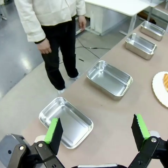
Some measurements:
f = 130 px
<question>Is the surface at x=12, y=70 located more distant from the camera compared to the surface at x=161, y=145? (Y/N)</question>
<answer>Y</answer>
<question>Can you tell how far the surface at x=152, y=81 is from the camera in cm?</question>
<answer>55.9cm</answer>
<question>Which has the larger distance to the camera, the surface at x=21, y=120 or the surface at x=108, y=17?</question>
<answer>The surface at x=108, y=17</answer>
